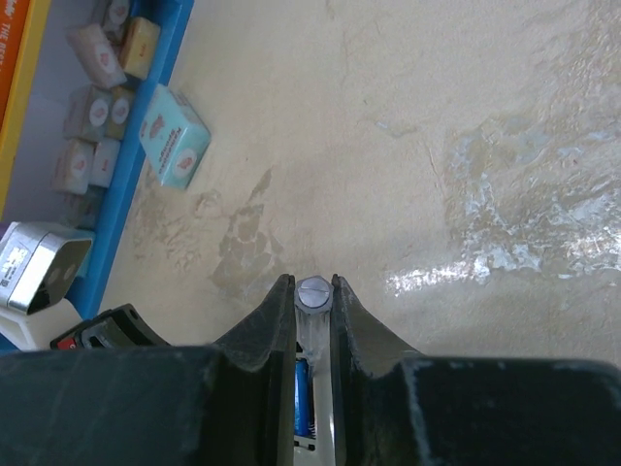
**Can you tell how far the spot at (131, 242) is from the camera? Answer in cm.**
Approximately 49.4 centimeters

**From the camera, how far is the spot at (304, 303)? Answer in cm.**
Approximately 12.6 centimeters

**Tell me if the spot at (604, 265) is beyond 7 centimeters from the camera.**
Yes

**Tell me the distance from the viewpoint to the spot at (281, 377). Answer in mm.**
Approximately 74 millimeters

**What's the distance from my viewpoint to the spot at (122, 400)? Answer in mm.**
Approximately 31 millimeters

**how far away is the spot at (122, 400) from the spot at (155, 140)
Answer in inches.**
Approximately 16.7 inches

